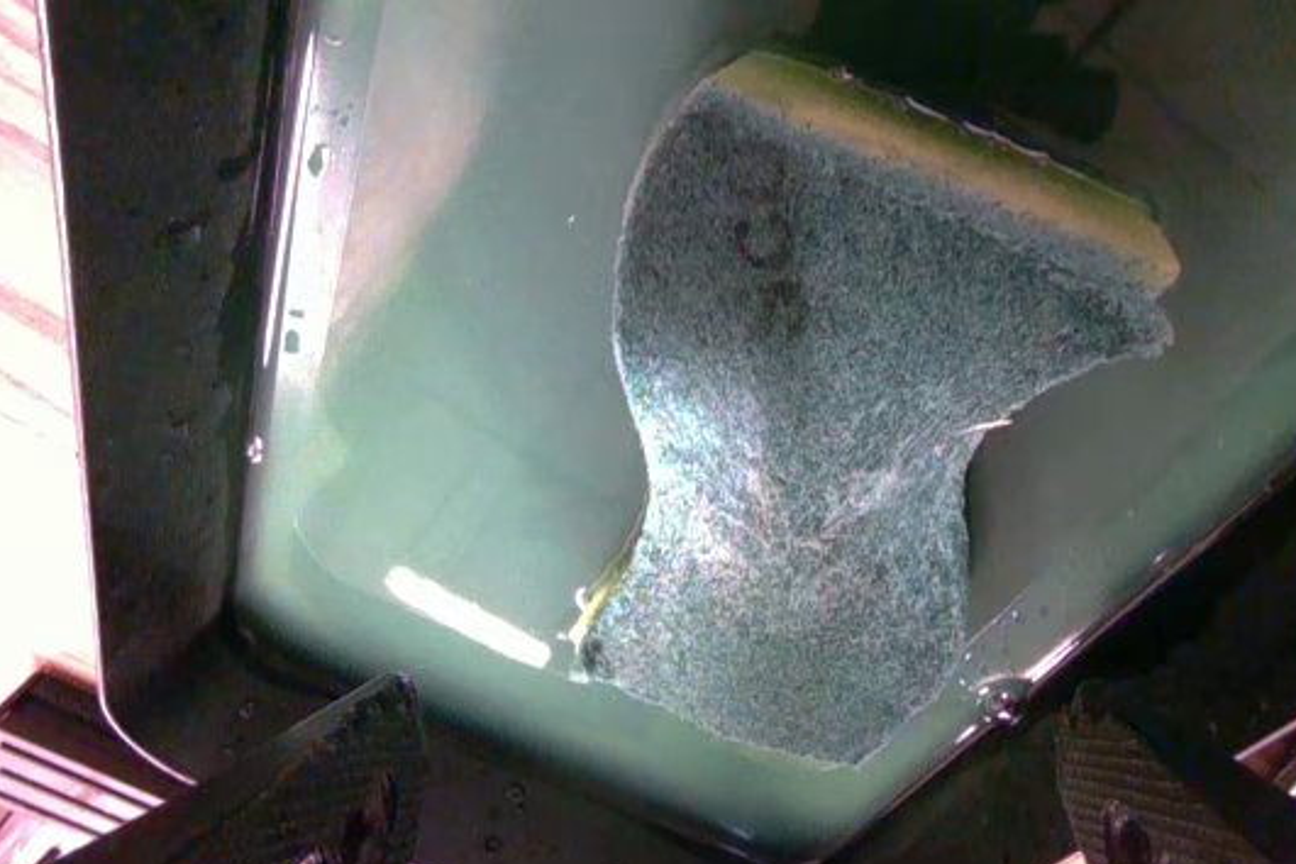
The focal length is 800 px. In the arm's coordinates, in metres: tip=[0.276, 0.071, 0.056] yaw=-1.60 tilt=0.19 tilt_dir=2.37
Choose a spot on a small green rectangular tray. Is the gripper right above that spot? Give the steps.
Small green rectangular tray: at (472, 294)
Where the gripper would land: (765, 535)
Error right in the image ≈ -0.056 m
Error up in the image ≈ 0.024 m
Image right, in the arm's axes = (cos(yaw), sin(yaw)) = (cos(-1.60), sin(-1.60)) = (-0.029, -1.000)
Image up, in the arm's axes = (-sin(yaw), cos(yaw)) = (1.000, -0.029)
Move = error right · image right + error up · image up = -0.056 · (-0.029, -1.000) + 0.024 · (1.000, -0.029) = (0.026, 0.055) m
Target = tip + move = (0.276, 0.071) + (0.026, 0.055) = (0.302, 0.126) m
Distance to move = √(0.026² + 0.055²) = 0.061 m
Lined up (within 0.02 m)? 0.061 ≥ 0.02, so no
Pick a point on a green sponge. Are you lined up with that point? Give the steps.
Green sponge: at (835, 416)
Where the gripper would land: (765, 535)
Error right in the image ≈ 0.009 m
Error up in the image ≈ 0.024 m
Image right, in the arm's axes = (cos(yaw), sin(yaw)) = (cos(-1.60), sin(-1.60)) = (-0.029, -1.000)
Image up, in the arm's axes = (-sin(yaw), cos(yaw)) = (1.000, -0.029)
Move = error right · image right + error up · image up = 0.009 · (-0.029, -1.000) + 0.024 · (1.000, -0.029) = (0.024, -0.010) m
Target = tip + move = (0.276, 0.071) + (0.024, -0.010) = (0.300, 0.061) m
Distance to move = √(0.024² + (-0.010)²) = 0.026 m
Lined up (within 0.02 m)? 0.026 ≥ 0.02, so no
